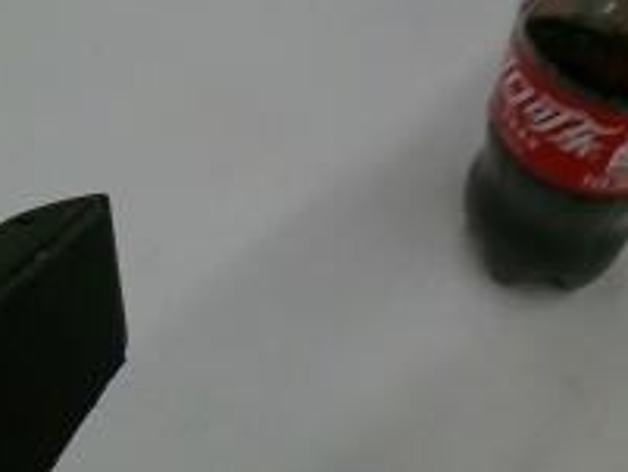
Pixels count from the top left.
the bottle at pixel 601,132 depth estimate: 0.18 m
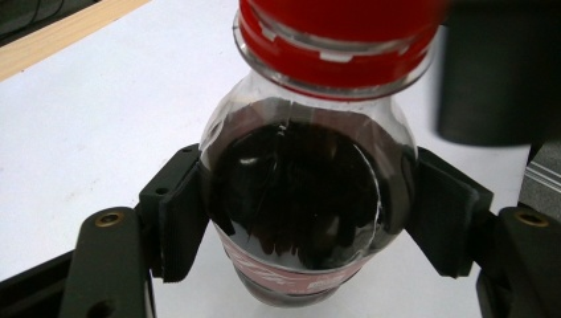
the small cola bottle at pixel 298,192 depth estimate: 0.07 m
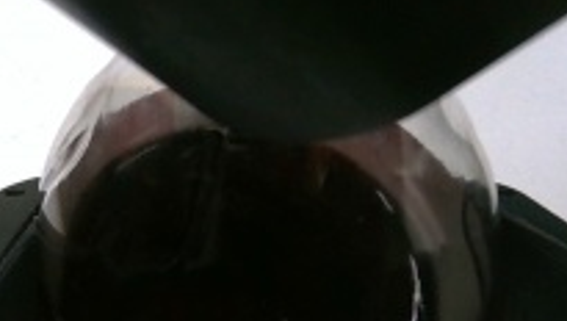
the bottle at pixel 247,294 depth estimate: 0.07 m
